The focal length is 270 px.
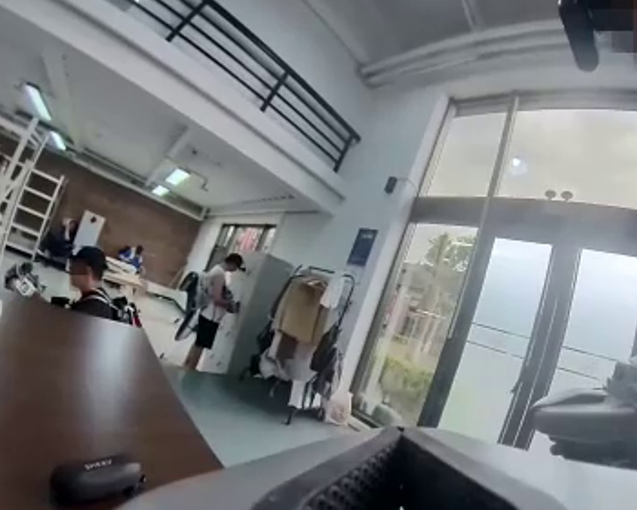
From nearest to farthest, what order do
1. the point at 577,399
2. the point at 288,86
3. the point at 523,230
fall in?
the point at 577,399 < the point at 523,230 < the point at 288,86

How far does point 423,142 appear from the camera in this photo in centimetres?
315.5

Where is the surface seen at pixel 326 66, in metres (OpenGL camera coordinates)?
(-0.005, 2.673, -3.649)

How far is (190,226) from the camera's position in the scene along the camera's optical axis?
7190mm

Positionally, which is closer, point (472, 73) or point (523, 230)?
point (523, 230)

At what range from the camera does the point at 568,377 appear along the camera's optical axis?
4.615 ft

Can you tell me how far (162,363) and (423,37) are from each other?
559.2 centimetres

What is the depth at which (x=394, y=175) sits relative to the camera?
3240 millimetres

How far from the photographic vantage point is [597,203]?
170.6cm

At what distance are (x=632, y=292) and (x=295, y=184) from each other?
3.578m

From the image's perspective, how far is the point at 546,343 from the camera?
1625mm

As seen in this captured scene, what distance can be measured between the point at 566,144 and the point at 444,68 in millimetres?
2007

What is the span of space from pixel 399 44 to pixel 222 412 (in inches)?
208.40

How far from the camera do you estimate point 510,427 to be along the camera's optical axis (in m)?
1.573

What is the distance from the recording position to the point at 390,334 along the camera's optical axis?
288.8 cm

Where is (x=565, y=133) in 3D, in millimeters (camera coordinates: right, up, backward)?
(2551, 1454, -2143)

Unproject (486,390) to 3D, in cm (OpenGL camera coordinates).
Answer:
(138.3, -115.1, -185.0)

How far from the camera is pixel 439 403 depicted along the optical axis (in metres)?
2.066

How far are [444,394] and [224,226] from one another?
6002 mm

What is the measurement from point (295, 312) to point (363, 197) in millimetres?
1634

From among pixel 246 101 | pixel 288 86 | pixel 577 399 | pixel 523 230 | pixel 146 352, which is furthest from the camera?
pixel 288 86

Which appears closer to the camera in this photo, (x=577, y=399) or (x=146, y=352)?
(x=577, y=399)

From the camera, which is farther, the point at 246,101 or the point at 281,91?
the point at 281,91
